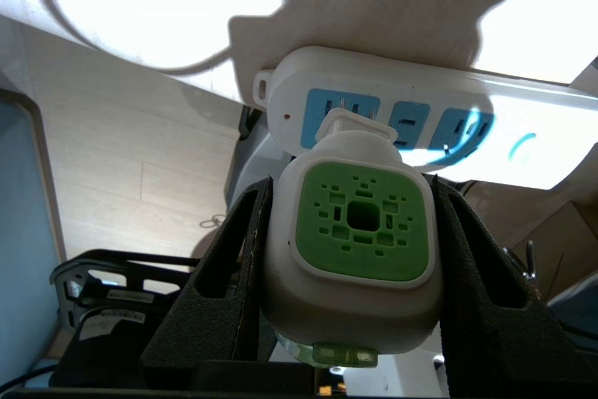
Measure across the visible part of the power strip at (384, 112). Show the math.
True size ≈ 20.0 cm
Endpoints: (254, 92), (591, 146)
Size in pixels = √((591 - 254)² + (146 - 92)²) = 341 px
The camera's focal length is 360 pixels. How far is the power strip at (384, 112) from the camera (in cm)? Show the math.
Depth = focal length × true size / size in pixels = 360 × 20.0 / 341 = 21.1 cm
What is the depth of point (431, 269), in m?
0.086
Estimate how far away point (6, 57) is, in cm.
98.1
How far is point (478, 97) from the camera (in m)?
0.188
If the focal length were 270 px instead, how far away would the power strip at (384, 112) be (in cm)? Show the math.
Depth = focal length × true size / size in pixels = 270 × 20.0 / 341 = 15.8 cm
